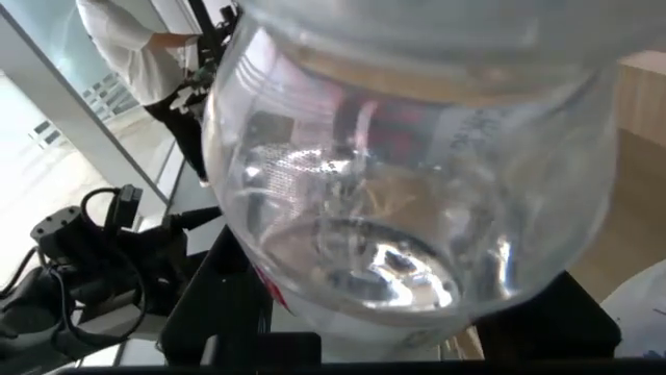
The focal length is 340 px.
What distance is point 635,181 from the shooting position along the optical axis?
0.536 meters
